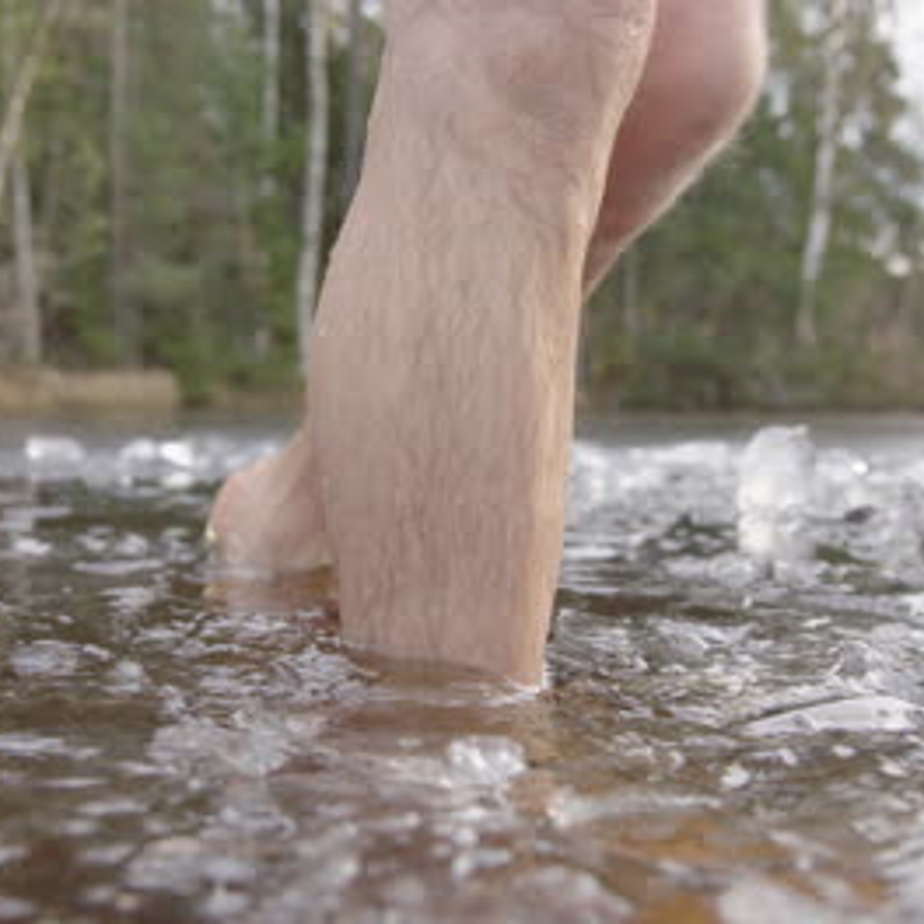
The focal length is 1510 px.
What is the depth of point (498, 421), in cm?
69.5
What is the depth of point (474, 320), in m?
0.70
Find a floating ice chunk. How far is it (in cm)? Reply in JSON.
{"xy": [841, 719], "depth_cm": 65.4}
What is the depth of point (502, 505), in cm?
69.3
